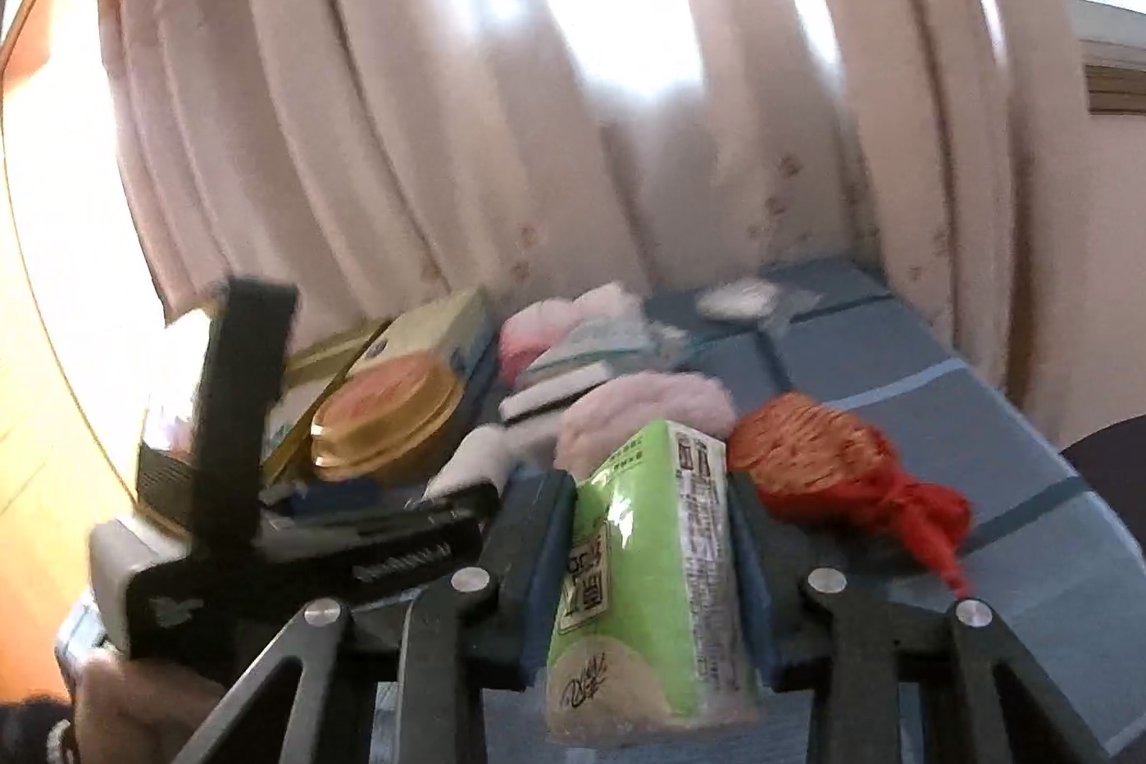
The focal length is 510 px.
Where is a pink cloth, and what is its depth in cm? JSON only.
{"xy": [612, 412], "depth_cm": 17.4}
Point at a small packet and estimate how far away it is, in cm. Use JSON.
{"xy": [648, 661], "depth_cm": 7.1}
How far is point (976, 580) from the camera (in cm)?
13.3
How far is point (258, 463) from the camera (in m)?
0.105
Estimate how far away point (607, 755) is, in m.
0.119
